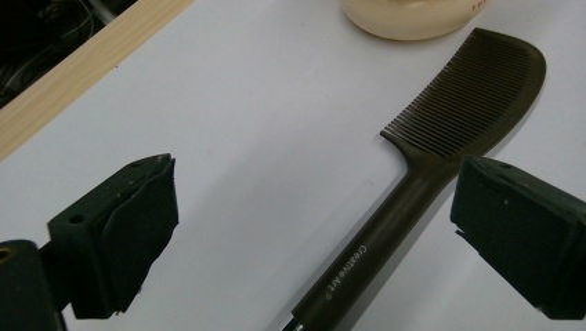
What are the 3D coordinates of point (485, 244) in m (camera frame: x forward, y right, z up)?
(0.078, 0.051, -0.021)

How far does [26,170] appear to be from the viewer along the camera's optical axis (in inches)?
8.87

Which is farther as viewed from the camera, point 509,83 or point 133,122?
point 133,122

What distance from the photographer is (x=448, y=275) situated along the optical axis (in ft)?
0.464

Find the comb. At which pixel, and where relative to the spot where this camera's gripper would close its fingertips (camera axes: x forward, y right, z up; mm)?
[442, 148], offset (48, 70, 11)

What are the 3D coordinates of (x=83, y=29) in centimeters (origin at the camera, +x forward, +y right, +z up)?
(137.1, -96.6, 62.9)

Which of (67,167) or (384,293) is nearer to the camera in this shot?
(384,293)

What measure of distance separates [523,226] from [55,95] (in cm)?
36.6

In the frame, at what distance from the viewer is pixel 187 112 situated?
21.6cm

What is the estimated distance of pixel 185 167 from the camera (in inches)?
7.75

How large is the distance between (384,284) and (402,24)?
15.4 cm

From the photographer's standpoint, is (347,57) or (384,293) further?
(347,57)

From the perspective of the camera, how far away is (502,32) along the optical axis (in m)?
0.192

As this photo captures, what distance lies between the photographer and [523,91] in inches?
6.63

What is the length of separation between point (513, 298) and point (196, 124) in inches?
7.99

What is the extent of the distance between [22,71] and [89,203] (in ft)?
5.504

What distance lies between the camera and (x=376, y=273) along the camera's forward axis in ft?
0.458

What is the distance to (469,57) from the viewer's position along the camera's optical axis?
187 millimetres
